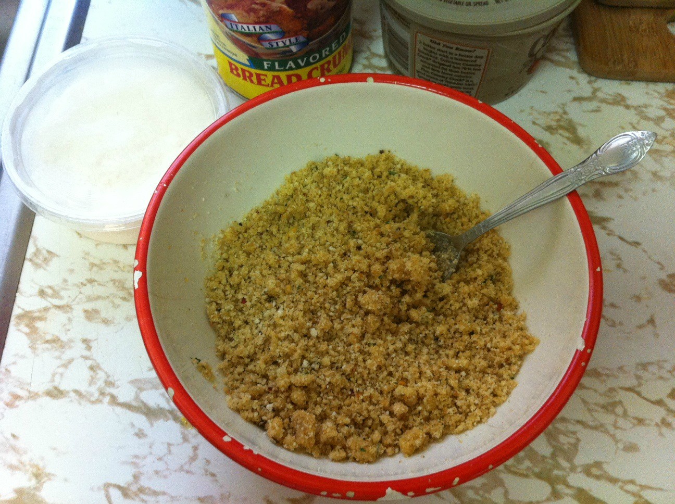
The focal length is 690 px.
Give me the range from the camera to the metal spoon. (in cm) Return JSON.
=> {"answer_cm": 33.0}
Quick one: depth of point x=339, y=134, in cm? Return JSON.
=> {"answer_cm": 38.7}
Looking at this photo, what's the depth of the white powder in container near x=113, y=135, in cm? Return JSON.
=> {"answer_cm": 41.2}
How far back from the lens is the breadcrumb mixture near x=362, y=314, in cm? Return JSON.
=> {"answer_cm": 34.9}
Please determine how far apart the white powder in container near x=113, y=135 and the breadcrumb mixture near x=362, y=314 are. (in cm) Return JSON.
=> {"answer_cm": 18.9}
Which is the far one, point x=643, y=57 or point x=217, y=141? Return JSON.
=> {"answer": "point x=643, y=57"}
What's the depth of point x=257, y=55 in this frame, in cm? Return JSON.
=> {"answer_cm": 37.6}
In three-dimensional space, how far apart are the metal spoon near x=549, y=192 and point x=217, y=141, in cm? Return JSON.
=> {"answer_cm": 16.6}
